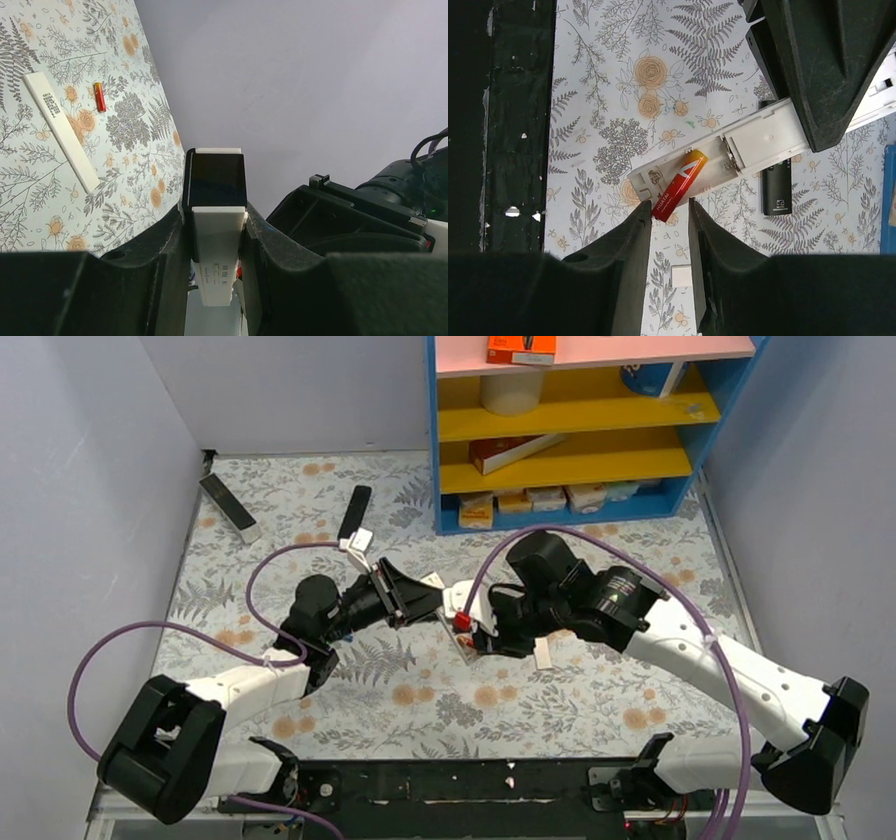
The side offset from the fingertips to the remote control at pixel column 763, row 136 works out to 49 mm right.
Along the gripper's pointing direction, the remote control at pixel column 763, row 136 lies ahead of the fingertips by 24 mm.
